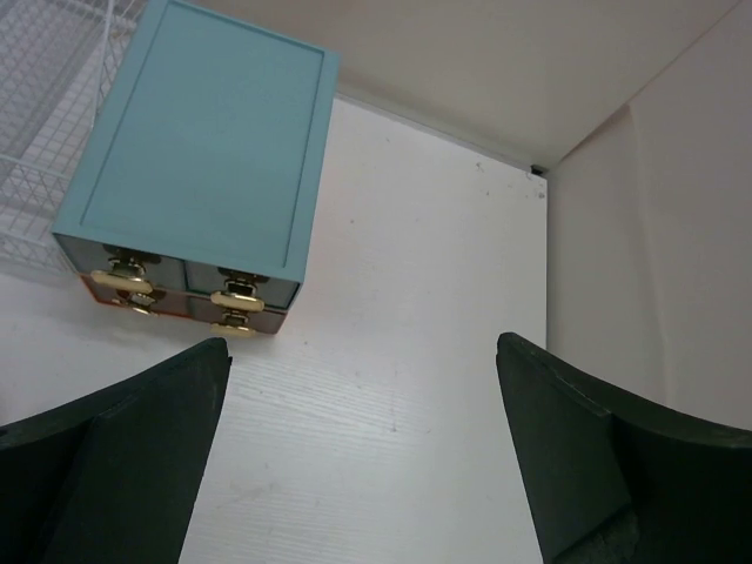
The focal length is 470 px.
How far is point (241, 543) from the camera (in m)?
0.386
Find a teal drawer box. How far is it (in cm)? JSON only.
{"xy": [212, 129], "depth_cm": 35.3}
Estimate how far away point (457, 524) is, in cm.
44.9
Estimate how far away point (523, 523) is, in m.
0.472
